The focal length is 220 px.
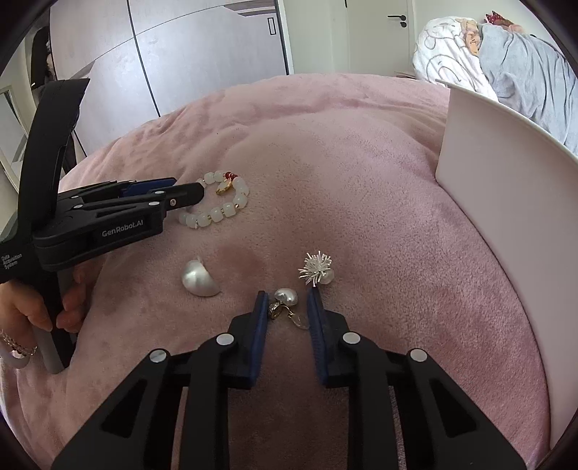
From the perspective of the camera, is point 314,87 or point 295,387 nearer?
point 295,387

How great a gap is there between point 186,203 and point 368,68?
227.7 centimetres

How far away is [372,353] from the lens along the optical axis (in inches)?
2.66

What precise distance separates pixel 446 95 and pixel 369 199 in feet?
1.74

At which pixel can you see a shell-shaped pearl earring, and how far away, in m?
(199, 278), 0.114 m

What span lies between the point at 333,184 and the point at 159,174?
175 mm

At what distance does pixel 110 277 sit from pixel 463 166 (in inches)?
11.40

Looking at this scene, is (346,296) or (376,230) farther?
(376,230)

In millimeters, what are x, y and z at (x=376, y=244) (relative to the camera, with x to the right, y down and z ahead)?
(51, 2, 122)

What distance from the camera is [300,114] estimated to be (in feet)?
0.85

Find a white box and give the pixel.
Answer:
(498, 174)

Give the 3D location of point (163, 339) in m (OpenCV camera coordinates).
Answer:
(-0.069, 0.055, 0.100)

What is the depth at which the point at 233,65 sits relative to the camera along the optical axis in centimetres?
106.2

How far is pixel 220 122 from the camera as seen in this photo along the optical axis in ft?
0.82

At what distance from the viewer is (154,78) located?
918 millimetres

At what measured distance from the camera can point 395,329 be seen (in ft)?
0.30

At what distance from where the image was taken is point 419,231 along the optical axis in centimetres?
12.5

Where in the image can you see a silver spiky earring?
(315, 268)

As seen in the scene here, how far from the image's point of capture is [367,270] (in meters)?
0.11
